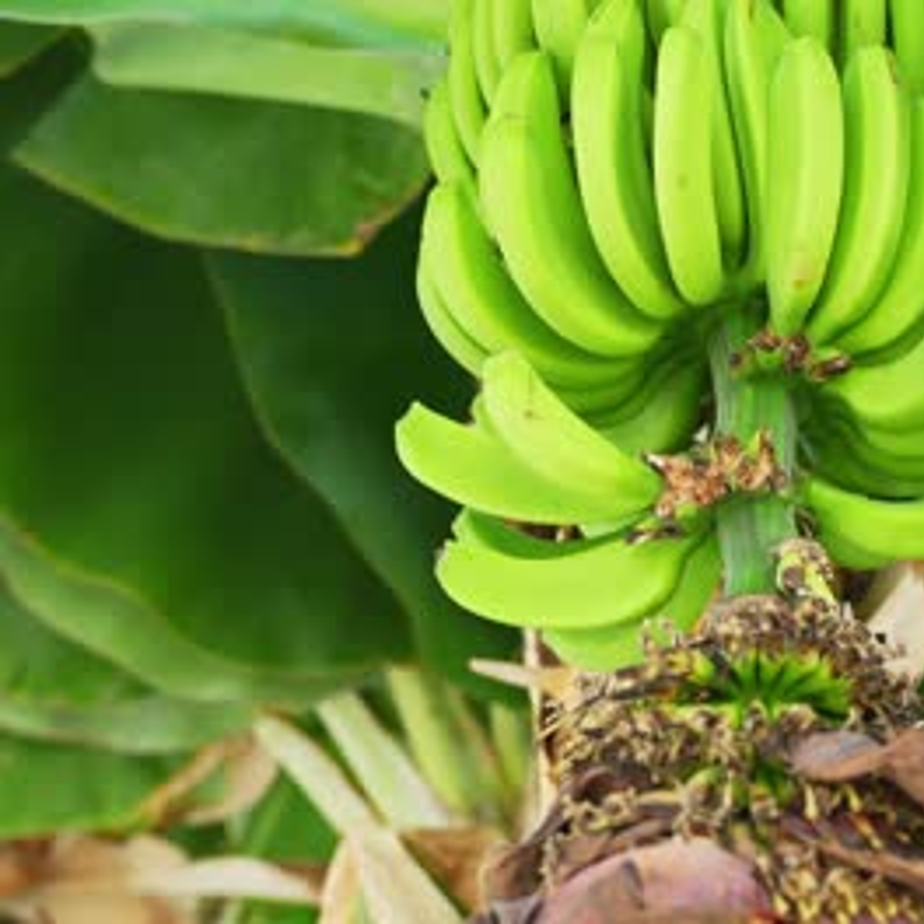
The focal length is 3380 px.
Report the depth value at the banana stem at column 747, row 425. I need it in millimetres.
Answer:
1724
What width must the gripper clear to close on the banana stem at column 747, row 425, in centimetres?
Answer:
3.8
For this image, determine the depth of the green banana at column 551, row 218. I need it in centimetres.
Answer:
173.9
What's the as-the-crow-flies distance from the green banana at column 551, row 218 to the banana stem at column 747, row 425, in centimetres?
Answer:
14.8
